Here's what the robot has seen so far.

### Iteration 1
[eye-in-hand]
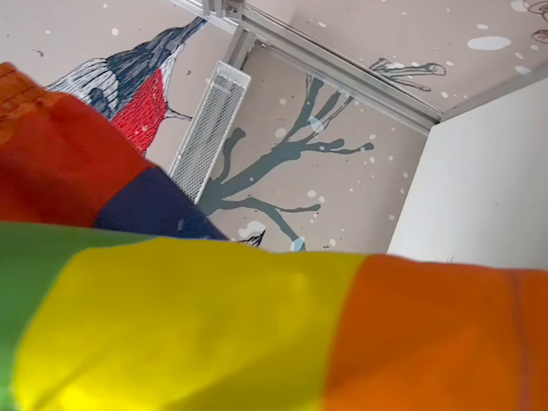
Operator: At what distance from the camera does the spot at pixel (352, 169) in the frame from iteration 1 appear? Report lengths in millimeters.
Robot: It's about 847mm away.
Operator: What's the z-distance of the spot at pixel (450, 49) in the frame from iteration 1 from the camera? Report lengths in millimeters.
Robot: It's roughly 620mm from the lens.

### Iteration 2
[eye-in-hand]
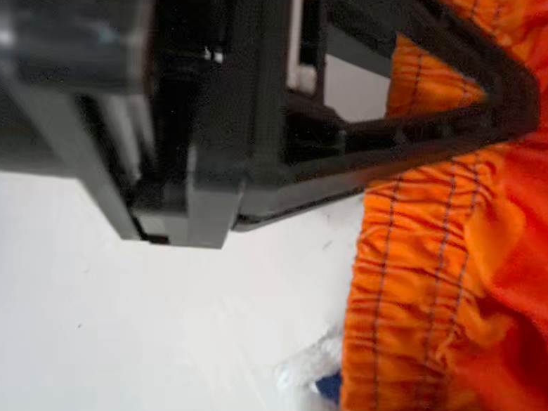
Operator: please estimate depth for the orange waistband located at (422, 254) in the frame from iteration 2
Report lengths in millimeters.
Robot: The depth is 111mm.

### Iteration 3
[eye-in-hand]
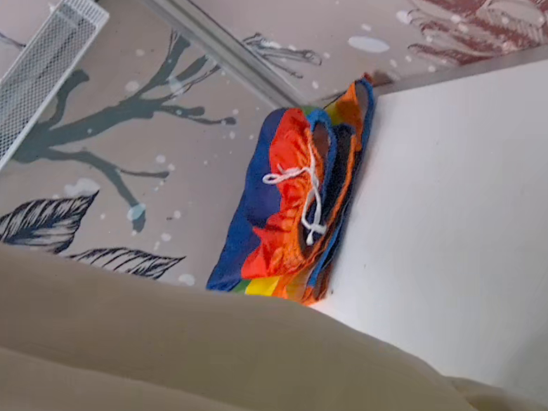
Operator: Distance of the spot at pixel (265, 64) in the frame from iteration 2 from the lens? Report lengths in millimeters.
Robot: 81mm.
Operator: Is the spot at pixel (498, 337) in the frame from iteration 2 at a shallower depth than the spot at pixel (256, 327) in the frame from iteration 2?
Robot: Yep
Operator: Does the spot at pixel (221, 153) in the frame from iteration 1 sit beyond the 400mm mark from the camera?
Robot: Yep
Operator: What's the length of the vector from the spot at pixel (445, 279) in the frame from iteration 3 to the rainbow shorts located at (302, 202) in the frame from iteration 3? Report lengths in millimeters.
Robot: It's about 237mm.
